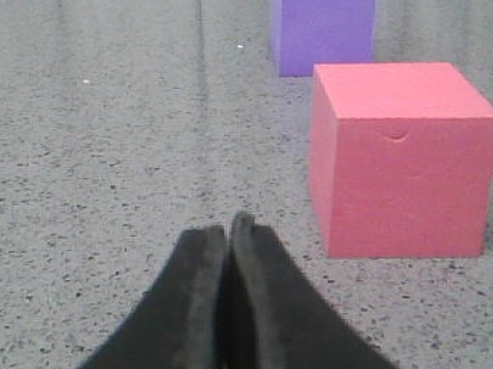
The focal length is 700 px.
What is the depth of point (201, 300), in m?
0.092
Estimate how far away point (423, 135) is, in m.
0.253
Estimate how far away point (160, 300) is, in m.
0.092
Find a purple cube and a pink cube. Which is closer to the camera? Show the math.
Purple cube: pixel (321, 6), depth ≈ 44.7 cm
Pink cube: pixel (404, 134), depth ≈ 25.2 cm
Compare the depths: 25.2 < 44.7
Closer to the camera: pink cube
